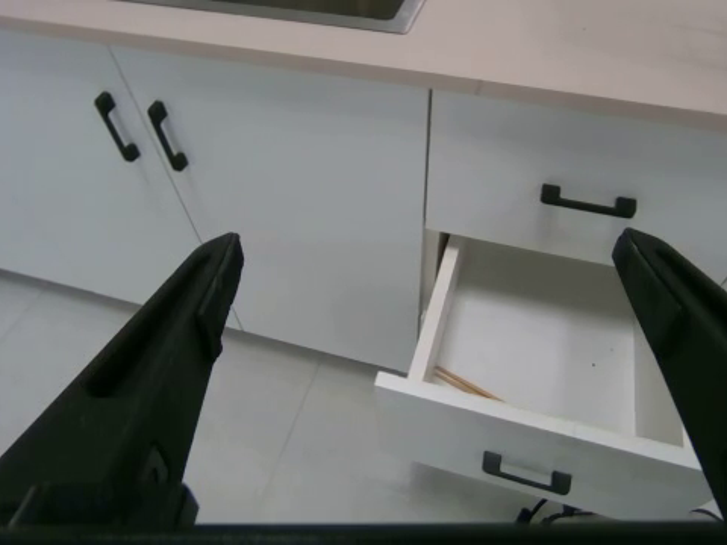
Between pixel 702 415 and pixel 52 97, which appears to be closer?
pixel 702 415

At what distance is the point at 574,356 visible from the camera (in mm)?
720

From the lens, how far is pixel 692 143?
0.463 meters

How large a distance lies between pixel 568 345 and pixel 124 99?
70.6 cm

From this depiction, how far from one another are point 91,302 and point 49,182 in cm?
44.8

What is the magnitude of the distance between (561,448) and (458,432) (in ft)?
0.353

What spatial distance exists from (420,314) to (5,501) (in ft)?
2.487

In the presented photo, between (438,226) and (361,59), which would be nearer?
(361,59)

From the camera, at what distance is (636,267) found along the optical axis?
0.119 meters

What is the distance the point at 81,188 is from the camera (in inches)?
33.83

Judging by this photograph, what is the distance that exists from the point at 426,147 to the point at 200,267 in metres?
0.487

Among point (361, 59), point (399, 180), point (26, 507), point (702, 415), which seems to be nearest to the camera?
point (26, 507)

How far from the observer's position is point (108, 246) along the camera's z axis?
3.196 feet

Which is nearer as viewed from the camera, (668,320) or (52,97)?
(668,320)

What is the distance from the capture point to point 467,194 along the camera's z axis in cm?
60.0

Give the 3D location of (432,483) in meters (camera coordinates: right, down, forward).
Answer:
(0.132, 0.403, 0.934)

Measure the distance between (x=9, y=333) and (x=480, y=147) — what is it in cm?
119.3

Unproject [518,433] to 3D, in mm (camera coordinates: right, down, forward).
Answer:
(159, 166, 498)

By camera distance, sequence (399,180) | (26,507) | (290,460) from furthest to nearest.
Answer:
(290,460)
(399,180)
(26,507)

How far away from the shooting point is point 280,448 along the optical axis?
996mm

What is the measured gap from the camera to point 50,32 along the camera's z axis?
61.2 cm

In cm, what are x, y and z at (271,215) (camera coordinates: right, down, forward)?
(-13.3, -8.2, 74.9)

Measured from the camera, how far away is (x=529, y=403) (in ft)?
2.222
